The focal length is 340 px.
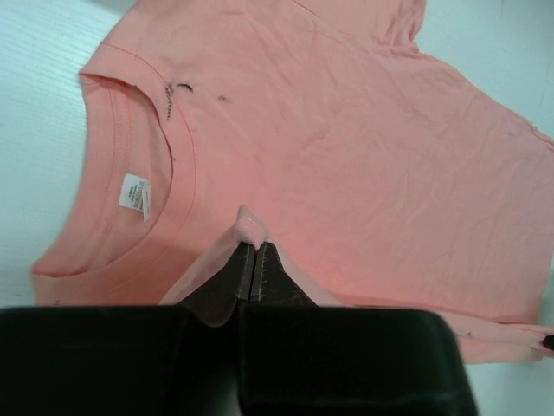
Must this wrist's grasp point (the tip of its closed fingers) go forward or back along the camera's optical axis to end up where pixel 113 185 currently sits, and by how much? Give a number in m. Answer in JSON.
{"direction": "forward", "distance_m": 0.099}

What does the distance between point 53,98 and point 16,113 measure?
0.079 feet

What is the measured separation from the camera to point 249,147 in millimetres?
291

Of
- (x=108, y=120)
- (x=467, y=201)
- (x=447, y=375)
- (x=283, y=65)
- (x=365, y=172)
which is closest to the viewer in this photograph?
(x=447, y=375)

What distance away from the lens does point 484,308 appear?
1.521 feet

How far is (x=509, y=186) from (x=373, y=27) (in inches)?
11.62

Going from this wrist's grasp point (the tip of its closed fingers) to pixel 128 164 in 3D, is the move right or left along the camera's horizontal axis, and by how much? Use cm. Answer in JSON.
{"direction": "left", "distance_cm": 10.0}

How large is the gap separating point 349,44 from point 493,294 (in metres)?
0.391

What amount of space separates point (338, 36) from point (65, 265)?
0.301 meters

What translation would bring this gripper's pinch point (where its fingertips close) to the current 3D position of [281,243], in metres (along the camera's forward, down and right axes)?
(0.166, 0.013, 0.016)

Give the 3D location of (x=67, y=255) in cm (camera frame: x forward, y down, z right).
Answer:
(24.0, 3.1, -14.5)

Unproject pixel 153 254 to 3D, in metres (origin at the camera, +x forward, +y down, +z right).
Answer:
(0.265, 0.034, -0.091)

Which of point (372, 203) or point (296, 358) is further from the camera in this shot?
point (372, 203)

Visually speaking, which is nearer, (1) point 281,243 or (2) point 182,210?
(2) point 182,210

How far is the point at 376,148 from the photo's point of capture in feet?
1.148

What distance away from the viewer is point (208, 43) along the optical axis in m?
0.266

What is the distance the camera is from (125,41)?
0.240 m

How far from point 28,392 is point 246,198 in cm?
26.7

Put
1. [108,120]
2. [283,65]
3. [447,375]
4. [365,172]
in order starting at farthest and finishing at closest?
[365,172], [283,65], [108,120], [447,375]

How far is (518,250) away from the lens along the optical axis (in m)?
0.482

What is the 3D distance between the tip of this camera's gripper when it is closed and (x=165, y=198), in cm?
14.1

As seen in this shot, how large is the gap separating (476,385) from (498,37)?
0.468 metres

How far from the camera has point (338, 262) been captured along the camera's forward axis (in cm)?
34.6

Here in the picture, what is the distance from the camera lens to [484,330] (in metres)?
0.464

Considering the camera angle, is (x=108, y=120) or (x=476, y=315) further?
(x=476, y=315)

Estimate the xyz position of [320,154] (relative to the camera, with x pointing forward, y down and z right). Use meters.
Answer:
(0.323, -0.054, 0.048)

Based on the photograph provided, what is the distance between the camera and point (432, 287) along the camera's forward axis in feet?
1.352
